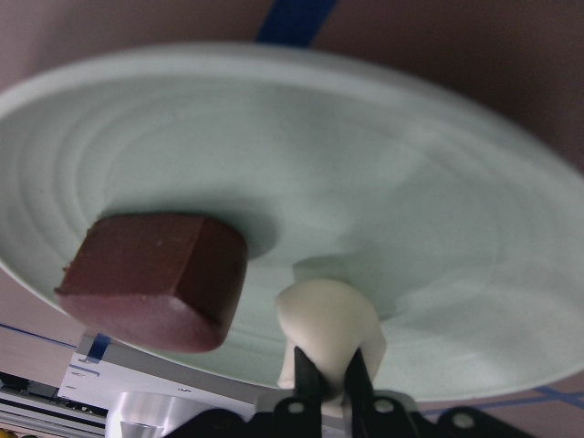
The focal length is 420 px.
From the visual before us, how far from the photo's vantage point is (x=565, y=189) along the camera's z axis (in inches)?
3.23

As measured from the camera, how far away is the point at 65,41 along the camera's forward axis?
95 millimetres

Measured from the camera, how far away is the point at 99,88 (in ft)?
0.300

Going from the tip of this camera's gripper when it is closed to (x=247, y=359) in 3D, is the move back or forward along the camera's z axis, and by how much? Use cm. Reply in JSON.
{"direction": "forward", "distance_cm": 6.0}

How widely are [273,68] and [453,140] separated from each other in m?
0.051

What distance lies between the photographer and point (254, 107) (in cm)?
9.7

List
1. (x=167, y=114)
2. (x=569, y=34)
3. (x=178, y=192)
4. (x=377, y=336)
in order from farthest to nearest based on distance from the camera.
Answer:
(x=377, y=336)
(x=178, y=192)
(x=167, y=114)
(x=569, y=34)

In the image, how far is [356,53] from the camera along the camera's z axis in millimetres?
86

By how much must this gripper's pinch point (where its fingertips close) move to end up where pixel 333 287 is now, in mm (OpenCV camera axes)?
(3, -32, 1)

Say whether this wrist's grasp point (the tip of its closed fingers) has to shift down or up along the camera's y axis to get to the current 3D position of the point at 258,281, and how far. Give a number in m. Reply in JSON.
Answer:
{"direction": "up", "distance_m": 0.033}

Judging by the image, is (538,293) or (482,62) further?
(538,293)

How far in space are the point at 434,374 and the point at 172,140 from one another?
0.151m

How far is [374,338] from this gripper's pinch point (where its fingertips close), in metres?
0.023

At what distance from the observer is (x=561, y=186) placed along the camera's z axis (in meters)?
0.083

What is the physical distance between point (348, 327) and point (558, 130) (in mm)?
95

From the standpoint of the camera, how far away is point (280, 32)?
0.279 feet

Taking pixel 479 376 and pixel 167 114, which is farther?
pixel 479 376

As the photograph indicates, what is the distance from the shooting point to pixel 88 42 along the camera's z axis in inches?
3.73

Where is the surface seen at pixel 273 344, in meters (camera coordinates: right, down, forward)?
(-0.012, 0.065, 0.217)

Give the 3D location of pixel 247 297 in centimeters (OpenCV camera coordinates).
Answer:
(-2.1, 3.5, 18.6)

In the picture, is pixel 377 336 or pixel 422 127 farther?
pixel 377 336

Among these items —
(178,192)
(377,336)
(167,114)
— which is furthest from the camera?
(377,336)

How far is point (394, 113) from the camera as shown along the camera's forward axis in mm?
90

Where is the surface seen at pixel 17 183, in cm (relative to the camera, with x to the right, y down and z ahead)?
(-8.1, -1.0, 12.3)

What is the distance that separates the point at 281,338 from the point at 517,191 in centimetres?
14.4

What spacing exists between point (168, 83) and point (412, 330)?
146 millimetres

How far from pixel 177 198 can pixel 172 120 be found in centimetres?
3.4
